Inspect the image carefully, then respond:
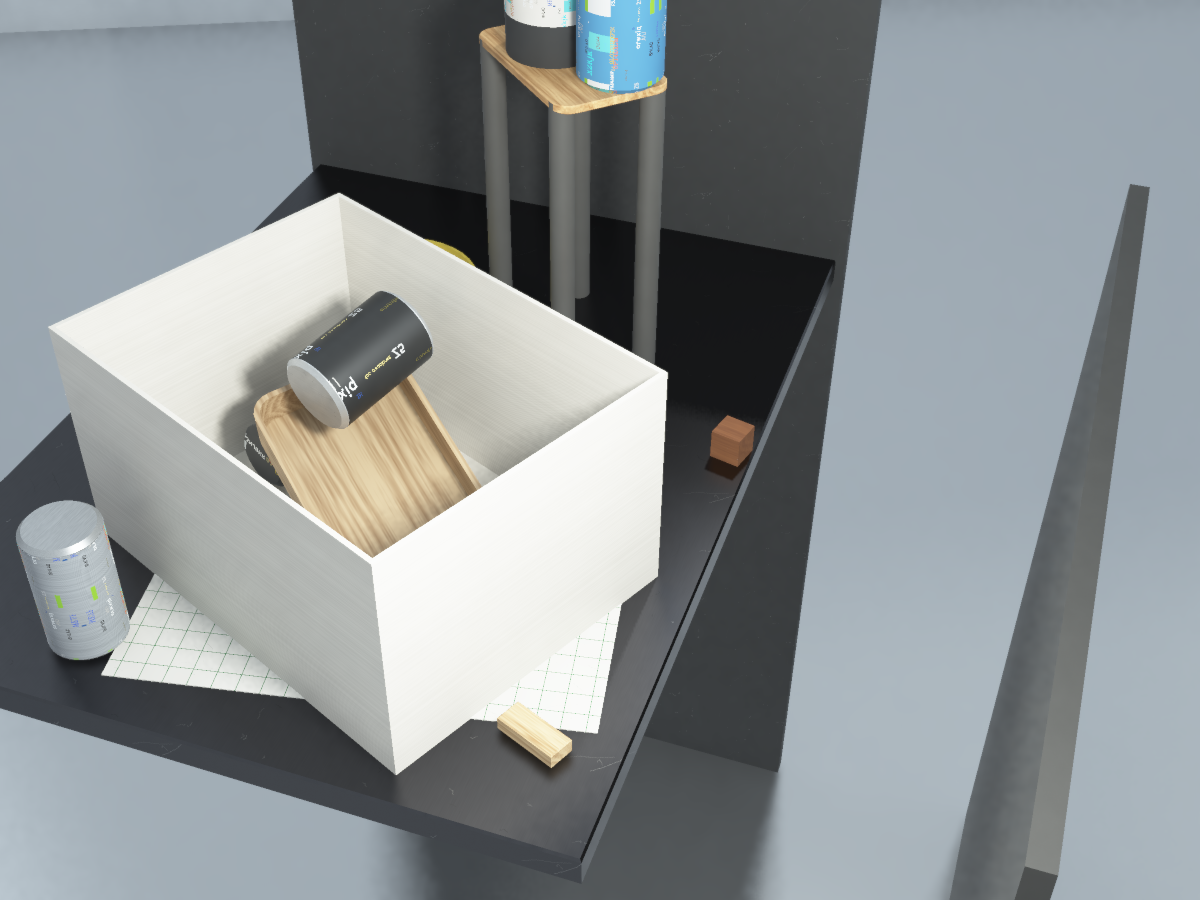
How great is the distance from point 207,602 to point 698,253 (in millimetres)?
732

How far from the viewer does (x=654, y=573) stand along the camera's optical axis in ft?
4.337

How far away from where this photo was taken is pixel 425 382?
4.726ft

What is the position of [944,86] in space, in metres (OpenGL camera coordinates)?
(0.924, 0.975, -4.095)

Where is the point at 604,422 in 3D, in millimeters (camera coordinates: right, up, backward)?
(3, 21, -1154)

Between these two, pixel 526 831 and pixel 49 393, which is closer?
pixel 526 831

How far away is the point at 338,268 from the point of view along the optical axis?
4.712 feet

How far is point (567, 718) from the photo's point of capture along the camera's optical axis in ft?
3.943

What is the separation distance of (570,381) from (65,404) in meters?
1.984

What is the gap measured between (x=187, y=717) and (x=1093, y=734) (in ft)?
5.276

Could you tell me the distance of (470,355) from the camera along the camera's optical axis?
1.365m

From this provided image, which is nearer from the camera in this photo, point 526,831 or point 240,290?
point 526,831

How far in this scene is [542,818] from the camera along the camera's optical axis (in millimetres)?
1129

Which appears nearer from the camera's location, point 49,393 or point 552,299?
point 552,299

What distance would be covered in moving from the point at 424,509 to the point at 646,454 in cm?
22.0

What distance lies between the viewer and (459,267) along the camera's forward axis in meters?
1.313

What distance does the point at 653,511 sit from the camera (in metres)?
1.272
